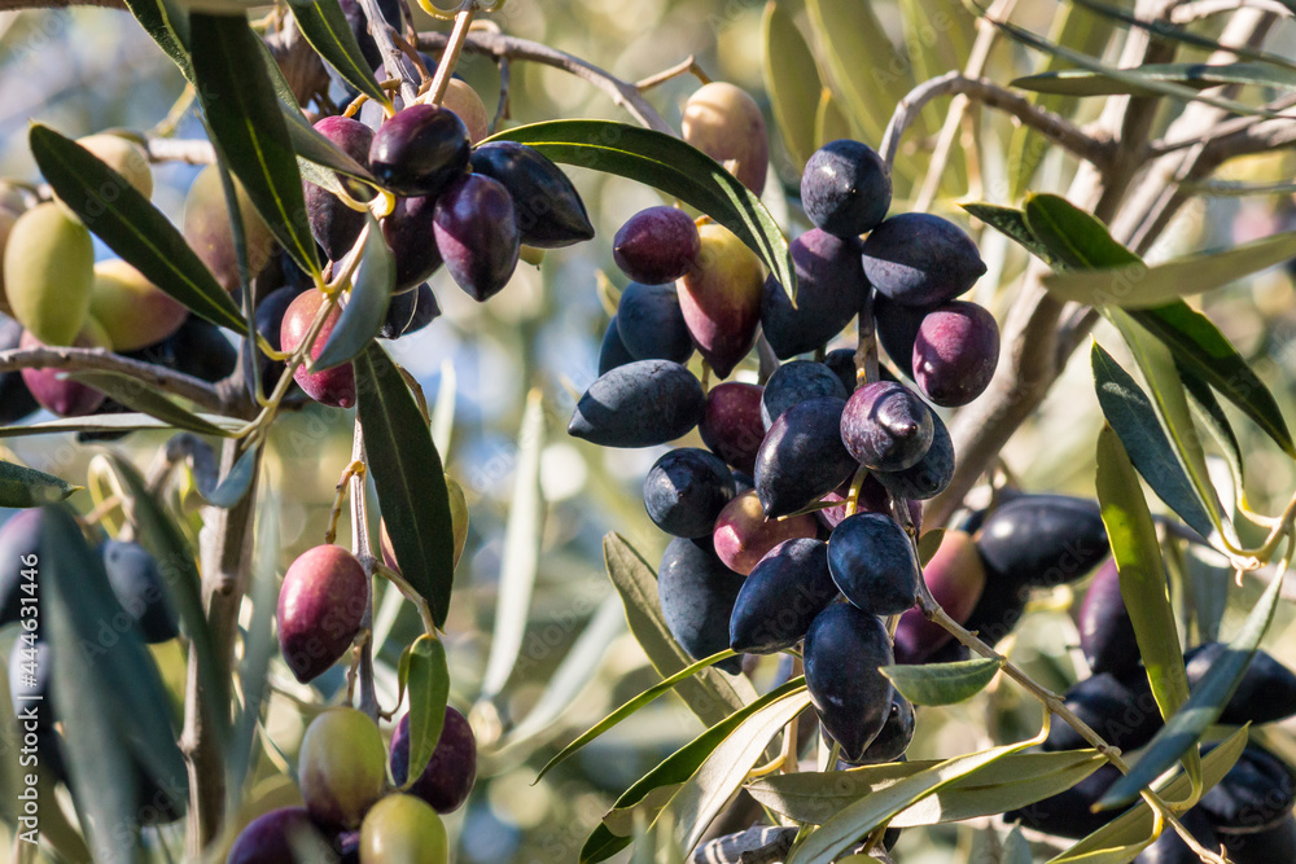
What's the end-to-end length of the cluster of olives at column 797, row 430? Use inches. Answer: 4.4 inches.
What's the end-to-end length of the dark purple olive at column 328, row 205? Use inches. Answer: 0.9 inches.
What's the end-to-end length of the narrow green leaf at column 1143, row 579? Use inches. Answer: 2.2 inches.
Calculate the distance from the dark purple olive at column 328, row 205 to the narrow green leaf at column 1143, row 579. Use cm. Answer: 13.9 centimeters.
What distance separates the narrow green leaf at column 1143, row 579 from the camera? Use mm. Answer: 277 millimeters.
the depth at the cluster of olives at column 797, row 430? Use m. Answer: 0.267 meters.
